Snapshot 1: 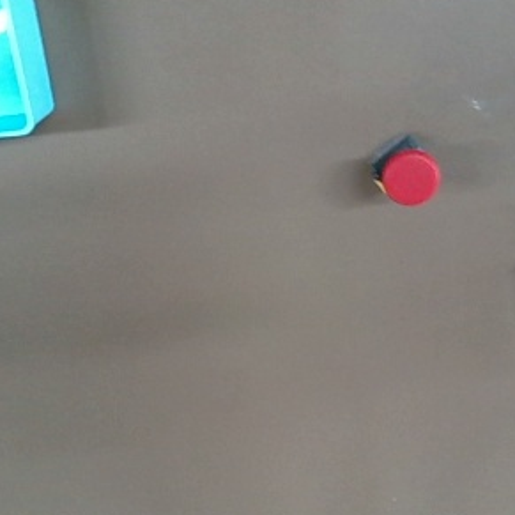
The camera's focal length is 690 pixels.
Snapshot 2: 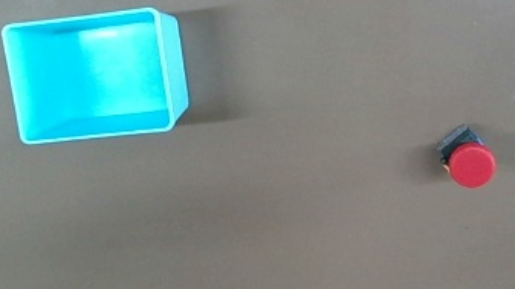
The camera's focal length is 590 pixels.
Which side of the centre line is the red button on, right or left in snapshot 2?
right
